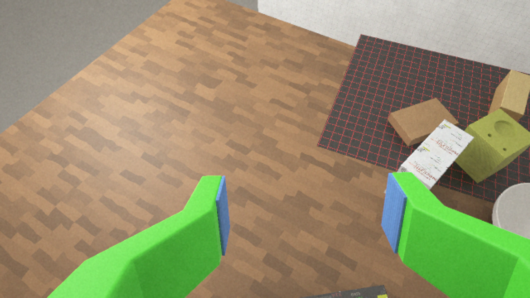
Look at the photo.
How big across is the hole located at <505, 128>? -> around 3 cm
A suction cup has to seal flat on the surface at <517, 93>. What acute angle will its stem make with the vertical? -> around 0°
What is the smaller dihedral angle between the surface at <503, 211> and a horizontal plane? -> around 34°
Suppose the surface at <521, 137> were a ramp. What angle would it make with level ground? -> around 1°
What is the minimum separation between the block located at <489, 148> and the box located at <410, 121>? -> around 3 cm
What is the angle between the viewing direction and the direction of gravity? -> around 34°
